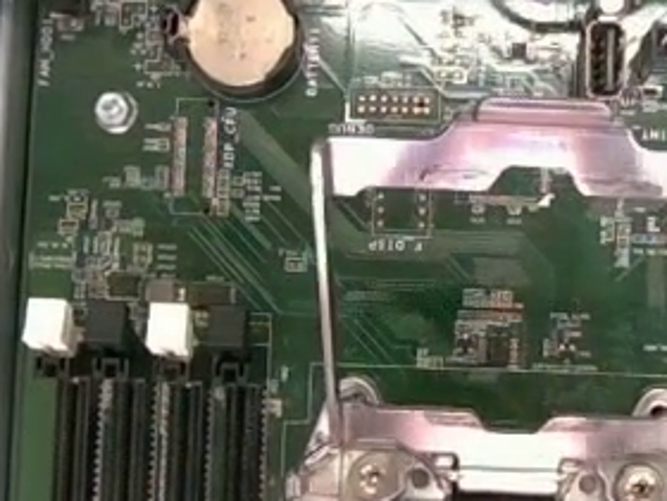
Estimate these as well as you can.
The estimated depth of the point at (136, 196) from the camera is 18.1 centimetres.
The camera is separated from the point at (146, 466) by 17.3 centimetres.
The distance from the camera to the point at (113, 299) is 17.9 centimetres.
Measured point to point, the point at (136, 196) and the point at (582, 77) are 8.4 centimetres apart.
